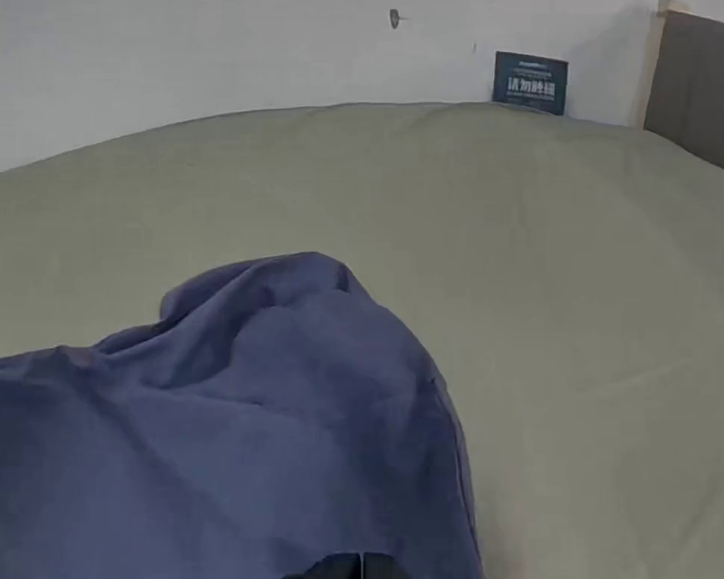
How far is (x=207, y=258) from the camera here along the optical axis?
34.2 cm

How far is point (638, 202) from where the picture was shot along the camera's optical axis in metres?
0.438

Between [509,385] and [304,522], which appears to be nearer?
[304,522]

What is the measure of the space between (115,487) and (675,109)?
1.054 meters

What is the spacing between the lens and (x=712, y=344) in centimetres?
25.2

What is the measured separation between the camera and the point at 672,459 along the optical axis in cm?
18.4

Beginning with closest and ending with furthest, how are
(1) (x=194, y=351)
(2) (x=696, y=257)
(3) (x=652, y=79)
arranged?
1. (1) (x=194, y=351)
2. (2) (x=696, y=257)
3. (3) (x=652, y=79)

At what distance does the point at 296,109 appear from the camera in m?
0.834

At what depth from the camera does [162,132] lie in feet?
2.605

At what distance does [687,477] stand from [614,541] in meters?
0.068

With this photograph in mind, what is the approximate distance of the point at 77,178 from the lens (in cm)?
59.8

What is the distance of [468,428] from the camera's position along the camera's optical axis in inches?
8.17

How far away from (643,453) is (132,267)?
40.4cm

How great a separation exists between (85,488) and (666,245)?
50.8cm

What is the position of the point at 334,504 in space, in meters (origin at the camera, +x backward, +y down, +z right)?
(-0.163, 0.091, -0.012)

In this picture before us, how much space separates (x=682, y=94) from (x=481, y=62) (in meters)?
0.436

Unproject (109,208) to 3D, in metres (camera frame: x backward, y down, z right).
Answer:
(-0.459, -0.111, -0.305)

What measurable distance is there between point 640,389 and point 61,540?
0.338m

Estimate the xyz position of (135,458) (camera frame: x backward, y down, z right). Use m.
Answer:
(-0.177, 0.079, -0.112)

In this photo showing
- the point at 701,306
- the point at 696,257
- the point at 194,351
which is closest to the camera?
the point at 194,351

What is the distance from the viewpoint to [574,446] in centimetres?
19.6

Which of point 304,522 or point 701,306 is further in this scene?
point 701,306

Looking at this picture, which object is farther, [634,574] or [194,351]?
[194,351]
